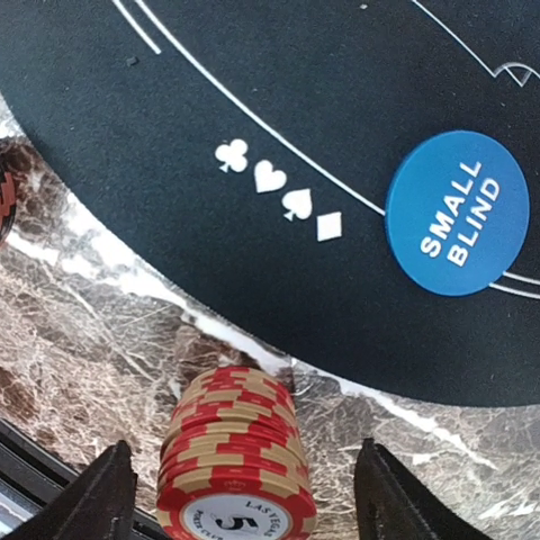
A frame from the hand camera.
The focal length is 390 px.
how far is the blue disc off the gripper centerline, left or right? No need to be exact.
0.06 m right.
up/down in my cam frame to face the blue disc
Up.
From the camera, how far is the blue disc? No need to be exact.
~0.10 m.
